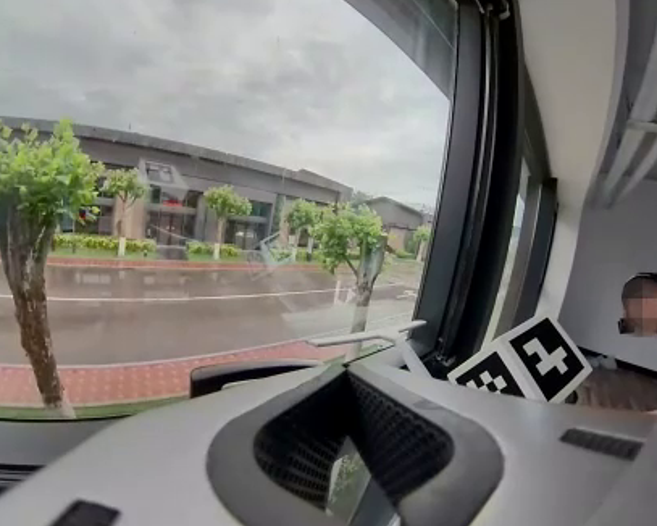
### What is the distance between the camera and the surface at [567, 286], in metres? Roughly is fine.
about 1.83 metres

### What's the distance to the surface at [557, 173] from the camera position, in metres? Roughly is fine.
about 1.23 metres

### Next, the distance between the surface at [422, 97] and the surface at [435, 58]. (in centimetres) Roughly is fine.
about 10 centimetres

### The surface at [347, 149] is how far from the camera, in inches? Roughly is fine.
about 12 inches

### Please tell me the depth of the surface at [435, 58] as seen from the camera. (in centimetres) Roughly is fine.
about 34 centimetres

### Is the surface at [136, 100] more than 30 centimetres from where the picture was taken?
nope

